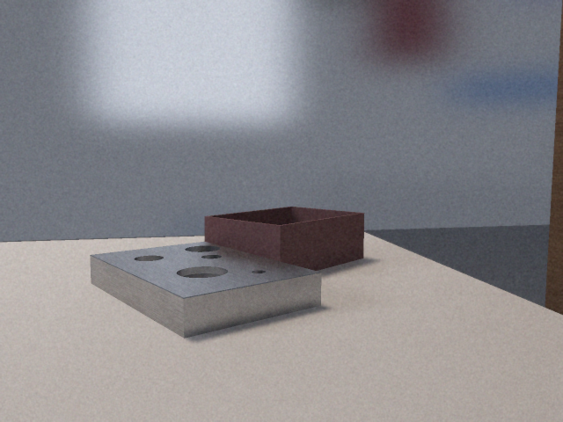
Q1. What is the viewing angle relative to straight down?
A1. 84 deg.

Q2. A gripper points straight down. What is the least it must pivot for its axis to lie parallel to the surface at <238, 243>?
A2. 0 deg.

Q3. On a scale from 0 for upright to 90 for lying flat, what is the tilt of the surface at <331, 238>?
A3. 0 deg.

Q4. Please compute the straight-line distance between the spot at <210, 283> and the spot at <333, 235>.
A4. 177 millimeters.

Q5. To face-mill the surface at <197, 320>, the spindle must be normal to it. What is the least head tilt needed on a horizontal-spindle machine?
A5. 0 deg.

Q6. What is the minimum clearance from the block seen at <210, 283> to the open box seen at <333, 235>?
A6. 6 millimeters.

